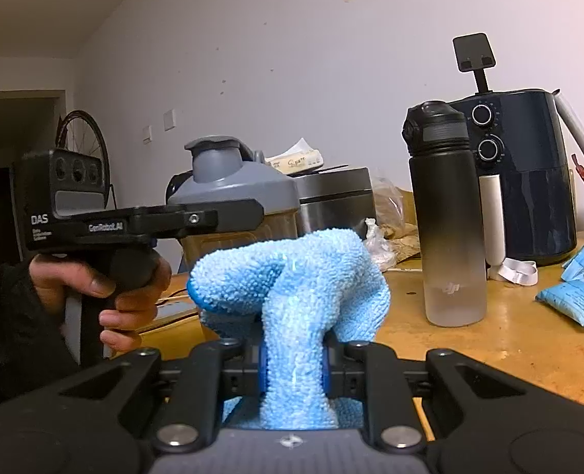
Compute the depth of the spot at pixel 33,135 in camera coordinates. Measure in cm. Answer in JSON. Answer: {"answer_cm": 294.9}
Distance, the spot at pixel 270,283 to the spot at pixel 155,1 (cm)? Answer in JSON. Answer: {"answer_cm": 221.4}
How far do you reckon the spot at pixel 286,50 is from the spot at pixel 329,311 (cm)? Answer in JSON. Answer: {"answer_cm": 136.4}
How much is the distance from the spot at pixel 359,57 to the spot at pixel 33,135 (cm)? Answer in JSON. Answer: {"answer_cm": 329.0}
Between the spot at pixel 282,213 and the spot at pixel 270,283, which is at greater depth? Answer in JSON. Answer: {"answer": "spot at pixel 282,213"}
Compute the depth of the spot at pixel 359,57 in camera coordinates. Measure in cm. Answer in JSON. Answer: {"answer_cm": 111.0}
